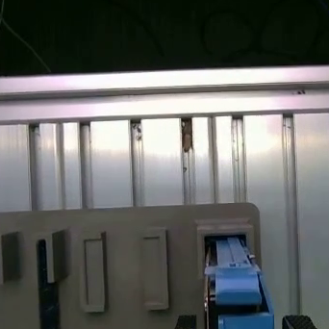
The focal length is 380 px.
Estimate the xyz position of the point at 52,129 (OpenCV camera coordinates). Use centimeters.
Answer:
(-8.6, -2.7, 31.5)

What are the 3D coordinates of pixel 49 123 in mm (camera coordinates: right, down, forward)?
(-89, -32, 317)

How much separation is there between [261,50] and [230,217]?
94.1cm

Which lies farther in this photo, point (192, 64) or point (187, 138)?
point (192, 64)

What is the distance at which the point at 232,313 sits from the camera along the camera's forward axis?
5.55 inches

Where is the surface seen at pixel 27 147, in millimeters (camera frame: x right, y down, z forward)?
(-106, -13, 317)

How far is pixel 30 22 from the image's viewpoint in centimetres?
121.2

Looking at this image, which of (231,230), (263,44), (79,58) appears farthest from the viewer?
(79,58)

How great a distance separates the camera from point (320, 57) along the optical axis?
1094mm

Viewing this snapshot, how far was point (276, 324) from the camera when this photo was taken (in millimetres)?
284

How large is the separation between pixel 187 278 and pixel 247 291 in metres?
0.15

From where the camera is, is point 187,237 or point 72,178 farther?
point 72,178

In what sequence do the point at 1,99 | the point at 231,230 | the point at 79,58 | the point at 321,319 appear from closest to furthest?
the point at 231,230 → the point at 321,319 → the point at 1,99 → the point at 79,58

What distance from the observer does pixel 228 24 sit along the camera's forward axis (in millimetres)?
1129

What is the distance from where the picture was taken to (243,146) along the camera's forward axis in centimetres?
29.7

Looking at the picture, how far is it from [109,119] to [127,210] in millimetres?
73

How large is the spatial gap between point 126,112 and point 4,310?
17.8 cm

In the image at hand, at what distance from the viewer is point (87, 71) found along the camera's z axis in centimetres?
118.8

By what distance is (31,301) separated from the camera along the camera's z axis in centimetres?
30.1

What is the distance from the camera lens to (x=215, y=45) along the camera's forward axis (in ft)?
3.71

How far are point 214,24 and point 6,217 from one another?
0.98m

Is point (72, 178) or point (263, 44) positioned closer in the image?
point (72, 178)

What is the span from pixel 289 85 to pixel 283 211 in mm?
100
